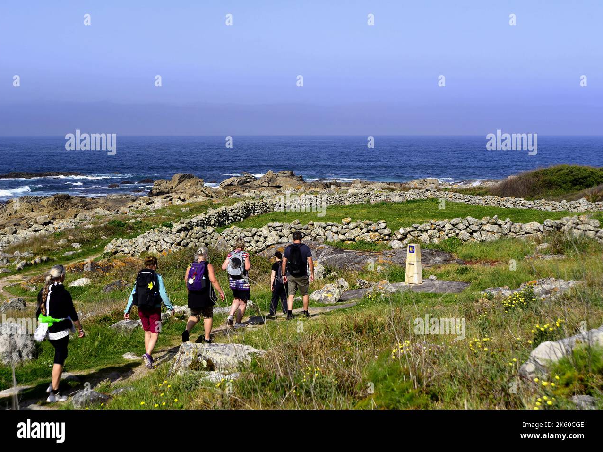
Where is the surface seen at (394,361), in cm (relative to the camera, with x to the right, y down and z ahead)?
(128, 187, 618)

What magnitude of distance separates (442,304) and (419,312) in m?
1.91

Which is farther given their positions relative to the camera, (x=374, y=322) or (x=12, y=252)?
(x=12, y=252)

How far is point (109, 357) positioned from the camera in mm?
9156

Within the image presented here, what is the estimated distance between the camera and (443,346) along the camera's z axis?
248 inches

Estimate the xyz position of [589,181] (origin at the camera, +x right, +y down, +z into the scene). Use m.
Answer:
(27.12, -4.18, 42.18)

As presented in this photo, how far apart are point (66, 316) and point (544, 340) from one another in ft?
23.6

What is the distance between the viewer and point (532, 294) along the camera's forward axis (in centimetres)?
858

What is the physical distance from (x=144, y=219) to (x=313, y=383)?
84.9 ft

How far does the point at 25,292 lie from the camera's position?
54.9 feet

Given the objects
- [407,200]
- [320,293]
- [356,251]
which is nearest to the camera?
[320,293]

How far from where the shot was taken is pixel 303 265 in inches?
424

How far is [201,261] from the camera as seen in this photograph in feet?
29.8

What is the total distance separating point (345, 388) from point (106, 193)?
65.9m

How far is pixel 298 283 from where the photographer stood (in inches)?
430

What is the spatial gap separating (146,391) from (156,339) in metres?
1.93

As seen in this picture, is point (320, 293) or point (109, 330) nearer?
point (109, 330)

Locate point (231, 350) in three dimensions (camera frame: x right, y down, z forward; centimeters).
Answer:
(-117, 208, 747)

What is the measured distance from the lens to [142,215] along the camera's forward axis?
1223 inches

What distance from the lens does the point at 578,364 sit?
5.06 m

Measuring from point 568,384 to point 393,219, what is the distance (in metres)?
18.6

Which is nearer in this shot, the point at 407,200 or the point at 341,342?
the point at 341,342

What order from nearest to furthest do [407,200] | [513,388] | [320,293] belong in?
[513,388] < [320,293] < [407,200]
